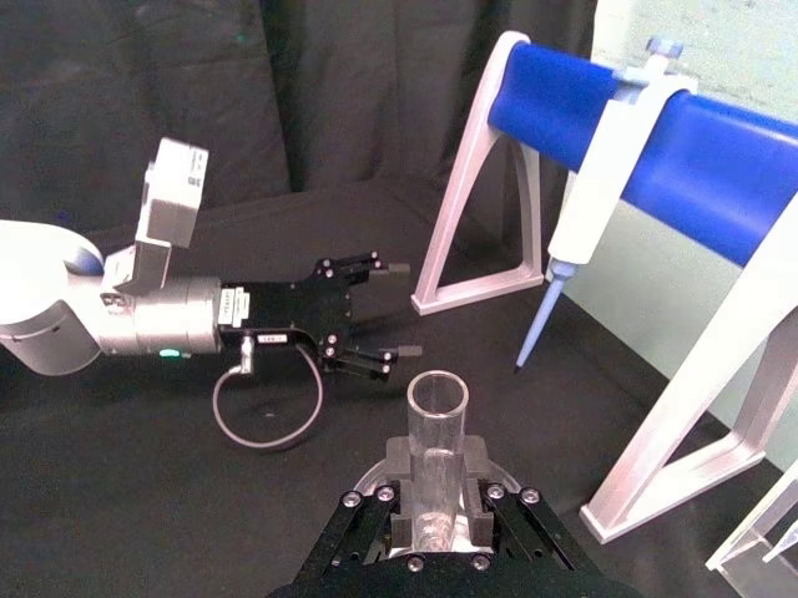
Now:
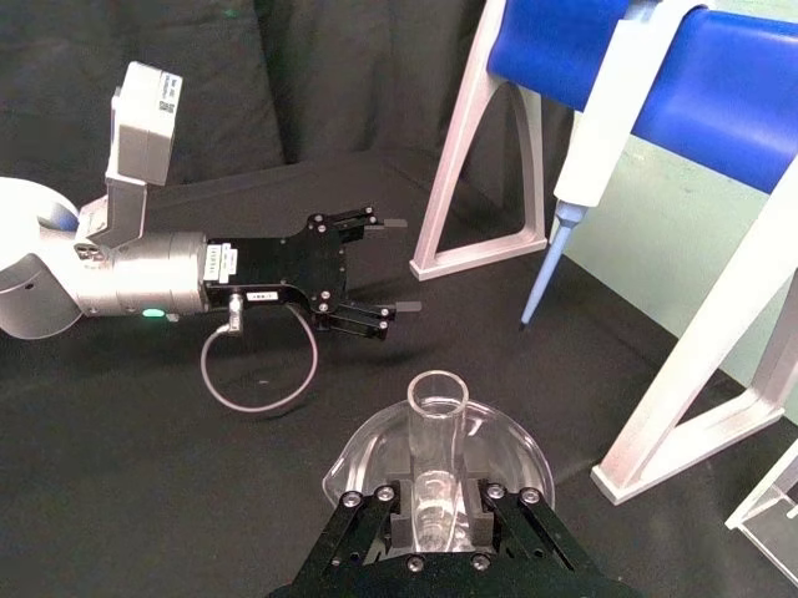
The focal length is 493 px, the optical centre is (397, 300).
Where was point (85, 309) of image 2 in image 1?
[106, 349]
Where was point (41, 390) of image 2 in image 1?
[57, 419]
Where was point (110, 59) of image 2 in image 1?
[128, 94]
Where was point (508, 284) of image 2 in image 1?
[505, 320]
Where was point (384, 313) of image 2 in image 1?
[387, 357]
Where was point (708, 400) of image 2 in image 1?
[695, 441]
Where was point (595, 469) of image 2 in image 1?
[583, 508]
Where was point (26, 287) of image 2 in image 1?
[53, 330]
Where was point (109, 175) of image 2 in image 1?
[138, 238]
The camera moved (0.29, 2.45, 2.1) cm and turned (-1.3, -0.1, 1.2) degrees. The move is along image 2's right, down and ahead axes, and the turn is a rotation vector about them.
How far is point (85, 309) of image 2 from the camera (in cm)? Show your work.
Match in image 1: (106, 349)
Lens distortion: small
Without the rotation = (106, 349) rotated by (1.3, 0.1, -1.2) degrees = (109, 344)
Shift in y = 344 - 309 = 35 px
Pixels from centre = 344 - 300 = 44 px
Depth = (focal length * move down - pixels from centre * move ahead) / shift = (493 * 2.45 - 44 * 2.1) / 35 = (1207.85 - 92.4) / 35 = 1115.45 / 35 = 31.9 cm
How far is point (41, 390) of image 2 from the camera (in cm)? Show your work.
Match in image 1: (57, 419)
Lens distortion: small
Without the rotation = (57, 419) rotated by (1.3, 0.1, -1.2) degrees = (63, 414)
Shift in y = 414 - 390 = 24 px
Pixels from centre = 414 - 300 = 114 px
Depth = (focal length * move down - pixels from centre * move ahead) / shift = (493 * 2.45 - 114 * 2.1) / 24 = (1207.85 - 239.4) / 24 = 968.45 / 24 = 40.4 cm
